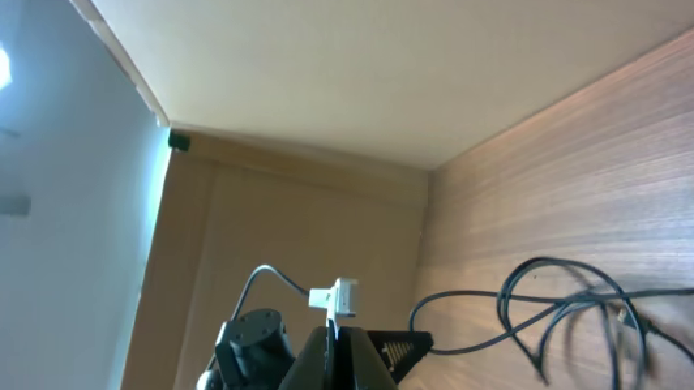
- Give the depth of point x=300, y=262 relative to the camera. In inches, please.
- 46.5 inches
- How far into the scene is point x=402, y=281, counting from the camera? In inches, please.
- 47.4 inches
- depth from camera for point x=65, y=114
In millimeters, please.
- 1656 millimeters
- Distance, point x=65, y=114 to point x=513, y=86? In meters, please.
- 1.709 meters
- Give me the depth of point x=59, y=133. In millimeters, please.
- 1643 millimeters
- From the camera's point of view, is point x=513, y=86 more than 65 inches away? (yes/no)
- no
